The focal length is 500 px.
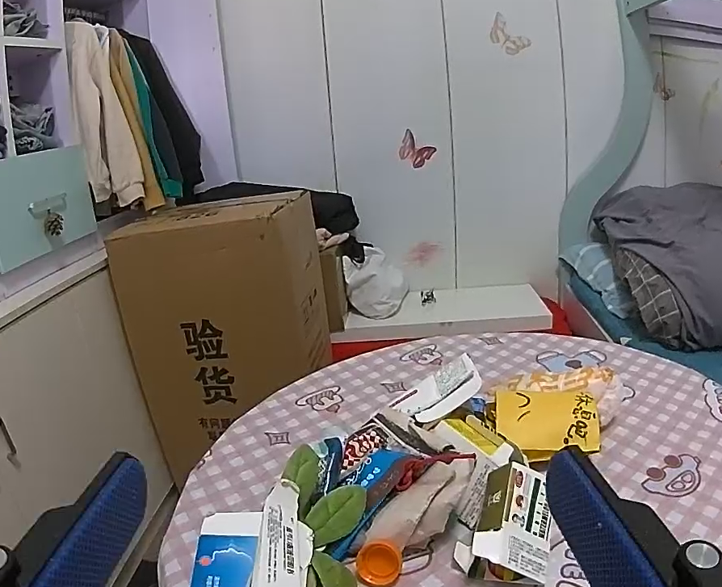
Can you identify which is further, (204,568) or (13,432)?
(13,432)

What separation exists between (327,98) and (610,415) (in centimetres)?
143.9

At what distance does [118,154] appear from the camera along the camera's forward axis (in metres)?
1.155

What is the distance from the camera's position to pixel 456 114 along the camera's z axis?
1558 millimetres

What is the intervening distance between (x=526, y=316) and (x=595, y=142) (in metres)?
0.668

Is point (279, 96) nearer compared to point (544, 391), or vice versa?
point (544, 391)

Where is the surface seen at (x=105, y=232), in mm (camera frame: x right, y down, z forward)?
(-699, -174, 1233)

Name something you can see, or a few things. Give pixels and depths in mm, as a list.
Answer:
- yellow wrapper (545, 421): 381 mm
- flattened blue-and-white carton (226, 579): 287 mm
- torn green-and-white carton (510, 526): 279 mm
- orange bottle cap (379, 563): 294 mm
- round table (708, 526): 275 mm

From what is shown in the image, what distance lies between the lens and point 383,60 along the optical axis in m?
1.522

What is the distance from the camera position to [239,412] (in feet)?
3.810

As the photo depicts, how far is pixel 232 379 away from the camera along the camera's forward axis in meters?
1.138

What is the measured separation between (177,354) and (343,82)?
3.366ft

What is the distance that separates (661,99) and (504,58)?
59.2cm

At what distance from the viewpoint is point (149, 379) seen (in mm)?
1163

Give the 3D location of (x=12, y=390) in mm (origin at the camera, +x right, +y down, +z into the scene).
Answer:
(-650, 175, 751)

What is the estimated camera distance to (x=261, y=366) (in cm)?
112.1

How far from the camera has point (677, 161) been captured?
149.2 cm

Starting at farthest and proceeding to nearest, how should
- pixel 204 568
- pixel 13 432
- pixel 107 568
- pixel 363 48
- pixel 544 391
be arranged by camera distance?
pixel 363 48 > pixel 13 432 > pixel 544 391 > pixel 204 568 > pixel 107 568
